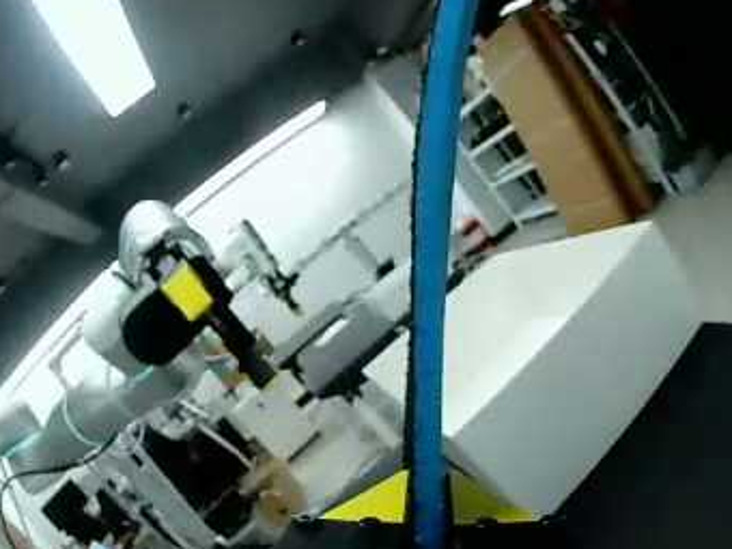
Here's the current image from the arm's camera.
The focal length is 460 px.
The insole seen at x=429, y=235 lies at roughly 9 cm from the camera.
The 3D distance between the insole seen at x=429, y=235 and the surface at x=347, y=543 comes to 6 cm.
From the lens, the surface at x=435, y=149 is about 8 cm away.
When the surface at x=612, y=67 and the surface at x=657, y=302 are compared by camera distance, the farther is the surface at x=612, y=67.
